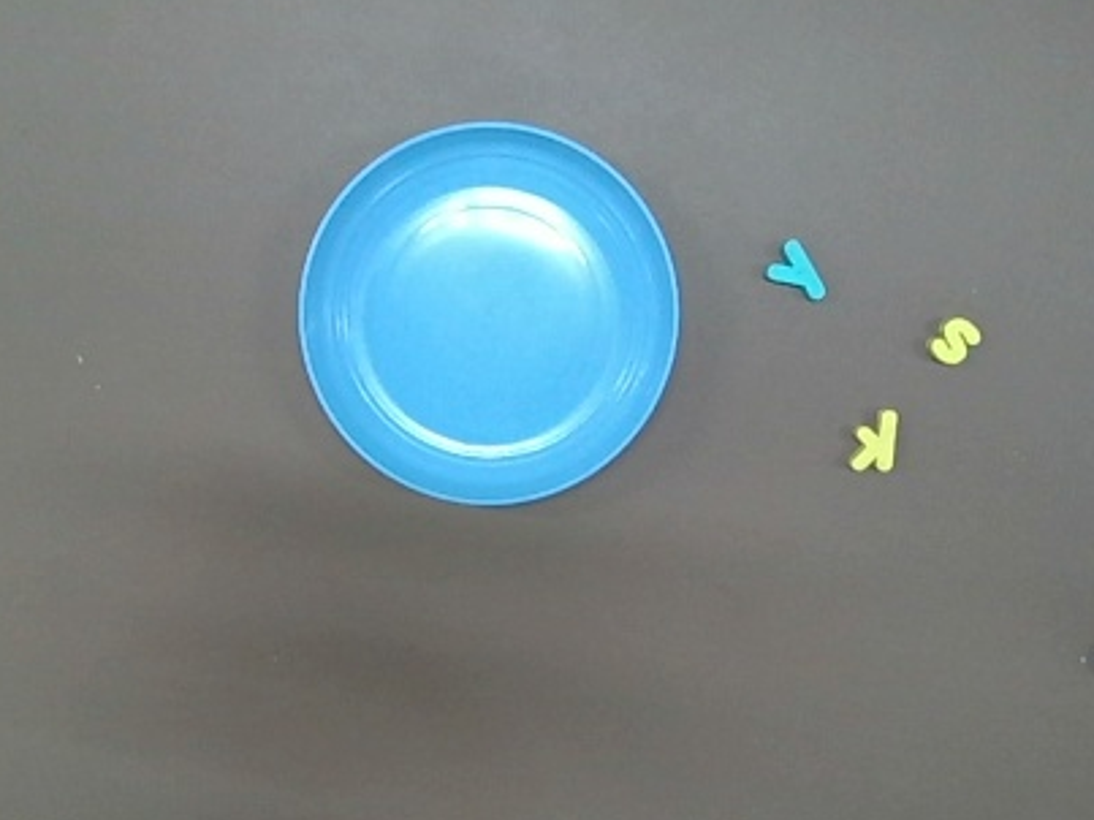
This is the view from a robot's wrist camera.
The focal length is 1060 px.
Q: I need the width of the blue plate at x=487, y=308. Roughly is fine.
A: Around 20 centimetres, I'd say.
